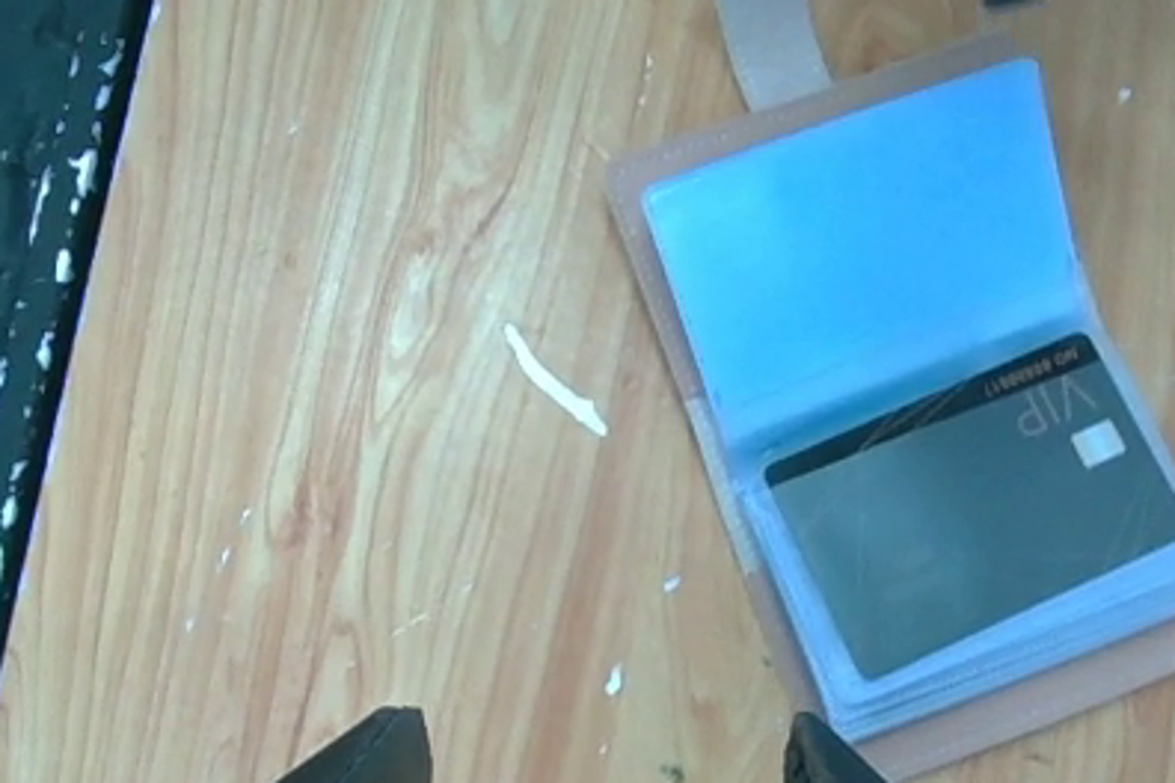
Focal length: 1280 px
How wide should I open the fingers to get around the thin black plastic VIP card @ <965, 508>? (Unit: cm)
5.3 centimeters
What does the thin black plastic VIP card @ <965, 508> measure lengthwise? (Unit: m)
0.085 meters
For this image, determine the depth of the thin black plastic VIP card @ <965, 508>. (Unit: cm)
28.8 centimeters
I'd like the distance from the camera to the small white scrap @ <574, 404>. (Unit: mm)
301 millimeters
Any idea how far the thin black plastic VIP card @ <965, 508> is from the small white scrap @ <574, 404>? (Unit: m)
0.093 meters
